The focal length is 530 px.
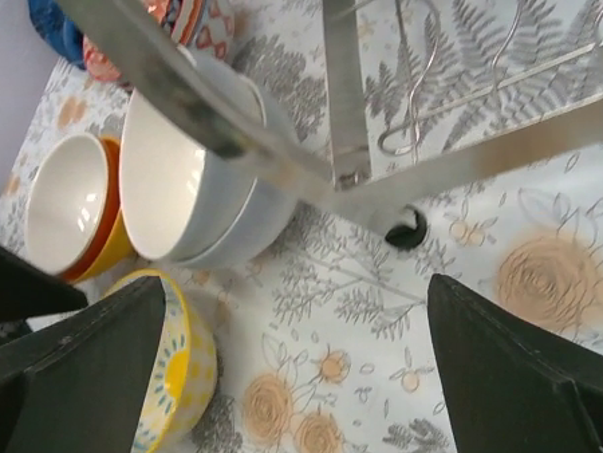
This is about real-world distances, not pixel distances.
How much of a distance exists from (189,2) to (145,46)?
8.80 inches

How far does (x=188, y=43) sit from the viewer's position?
36.5 cm

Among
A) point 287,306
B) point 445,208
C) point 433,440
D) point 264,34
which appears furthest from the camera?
point 264,34

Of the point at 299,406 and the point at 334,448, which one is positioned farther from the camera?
the point at 299,406

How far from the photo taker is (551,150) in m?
0.181

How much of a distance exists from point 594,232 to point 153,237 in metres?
0.227

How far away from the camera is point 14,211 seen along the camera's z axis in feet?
2.257

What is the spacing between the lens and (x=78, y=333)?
98 mm

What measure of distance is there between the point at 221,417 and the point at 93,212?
0.744 ft

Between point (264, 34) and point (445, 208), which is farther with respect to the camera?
point (264, 34)

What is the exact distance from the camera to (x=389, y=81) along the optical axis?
0.312 metres

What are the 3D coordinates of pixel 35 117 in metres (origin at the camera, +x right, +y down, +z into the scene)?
(-0.373, -0.153, 0.730)

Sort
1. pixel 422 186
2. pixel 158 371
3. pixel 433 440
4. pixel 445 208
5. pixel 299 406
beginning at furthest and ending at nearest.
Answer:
pixel 158 371 → pixel 299 406 → pixel 445 208 → pixel 433 440 → pixel 422 186

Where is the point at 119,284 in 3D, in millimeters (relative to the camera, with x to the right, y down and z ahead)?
(-155, 50, 447)

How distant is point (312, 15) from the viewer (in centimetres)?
37.8

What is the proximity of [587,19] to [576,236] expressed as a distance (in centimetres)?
10.4

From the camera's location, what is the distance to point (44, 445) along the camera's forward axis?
0.081m

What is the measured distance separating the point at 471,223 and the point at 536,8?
0.113m

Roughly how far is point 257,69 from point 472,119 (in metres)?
0.194

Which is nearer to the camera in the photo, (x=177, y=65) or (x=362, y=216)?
(x=177, y=65)

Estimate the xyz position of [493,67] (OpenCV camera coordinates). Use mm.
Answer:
(97, -80, 265)

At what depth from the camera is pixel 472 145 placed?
7.05 inches

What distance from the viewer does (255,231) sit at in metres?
0.283
